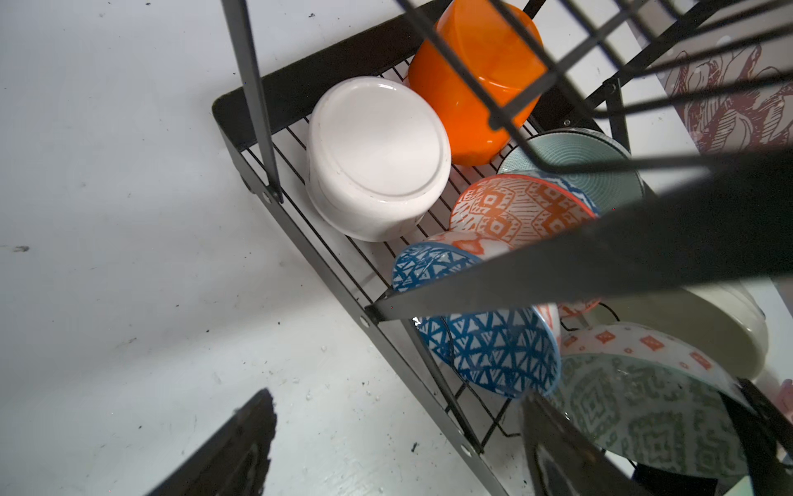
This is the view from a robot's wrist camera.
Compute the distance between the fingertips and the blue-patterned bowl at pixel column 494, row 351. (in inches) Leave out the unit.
5.5
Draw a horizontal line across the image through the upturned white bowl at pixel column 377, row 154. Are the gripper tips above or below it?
below
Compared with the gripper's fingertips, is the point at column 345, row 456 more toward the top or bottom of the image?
bottom
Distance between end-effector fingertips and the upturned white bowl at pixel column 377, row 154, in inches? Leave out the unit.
5.4
